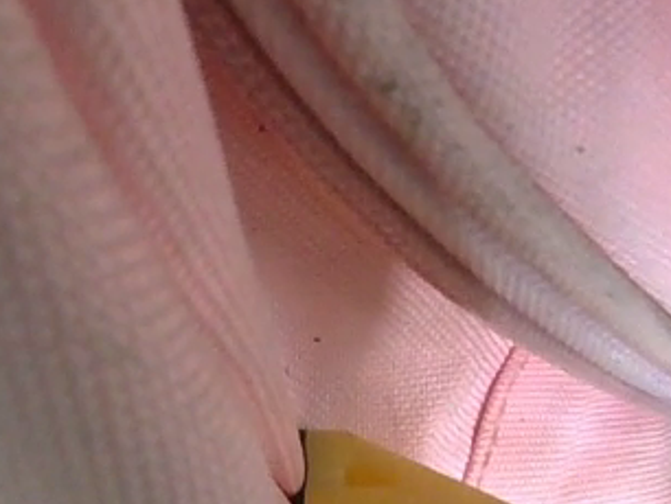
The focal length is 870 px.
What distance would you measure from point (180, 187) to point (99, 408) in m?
0.016

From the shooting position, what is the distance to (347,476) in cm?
8.3

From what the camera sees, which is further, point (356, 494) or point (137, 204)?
point (356, 494)

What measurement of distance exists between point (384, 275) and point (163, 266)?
0.168ft

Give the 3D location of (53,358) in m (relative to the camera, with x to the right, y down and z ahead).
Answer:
(-0.017, 0.006, 0.052)

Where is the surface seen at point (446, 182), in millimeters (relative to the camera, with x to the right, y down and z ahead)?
(11, -7, 92)

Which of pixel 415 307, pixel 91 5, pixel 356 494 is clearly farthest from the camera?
pixel 415 307

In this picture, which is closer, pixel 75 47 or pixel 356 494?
pixel 75 47

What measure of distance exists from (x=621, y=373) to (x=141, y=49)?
0.280 ft

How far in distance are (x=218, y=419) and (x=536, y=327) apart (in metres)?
0.058

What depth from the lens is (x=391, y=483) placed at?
3.20 inches

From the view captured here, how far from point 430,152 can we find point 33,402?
0.050 m

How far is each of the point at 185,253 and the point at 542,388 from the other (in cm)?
8.0

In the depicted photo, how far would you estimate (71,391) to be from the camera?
0.053 m

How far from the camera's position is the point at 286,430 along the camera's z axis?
0.234 feet

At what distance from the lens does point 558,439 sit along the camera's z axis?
13.3 cm

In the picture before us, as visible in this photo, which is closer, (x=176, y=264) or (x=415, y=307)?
(x=176, y=264)

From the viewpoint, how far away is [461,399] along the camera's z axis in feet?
0.400

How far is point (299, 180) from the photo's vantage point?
0.095m

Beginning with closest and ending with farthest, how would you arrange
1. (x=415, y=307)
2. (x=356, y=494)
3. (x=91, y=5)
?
(x=91, y=5)
(x=356, y=494)
(x=415, y=307)

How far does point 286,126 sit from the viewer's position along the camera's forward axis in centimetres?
8.7

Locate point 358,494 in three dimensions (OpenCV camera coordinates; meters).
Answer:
(0.002, 0.021, 0.080)

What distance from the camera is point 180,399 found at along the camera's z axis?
57 mm
